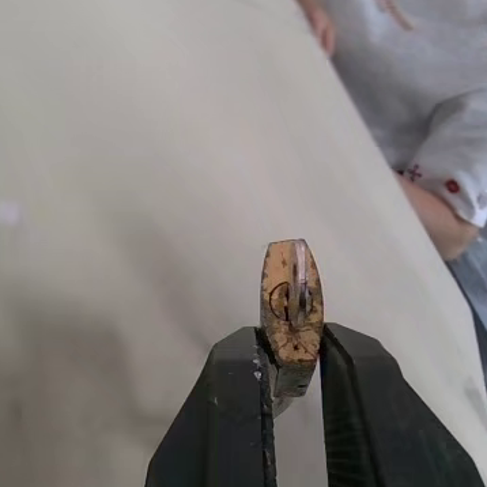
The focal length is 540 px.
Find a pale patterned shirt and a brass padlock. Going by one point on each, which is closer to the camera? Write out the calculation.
Pale patterned shirt: at (457, 68), depth ≈ 73.8 cm
Brass padlock: at (290, 306), depth ≈ 9.8 cm
Comparison: 9.8 < 73.8
Closer: brass padlock
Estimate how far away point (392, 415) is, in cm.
7.0
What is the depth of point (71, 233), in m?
0.116
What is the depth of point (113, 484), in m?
0.095
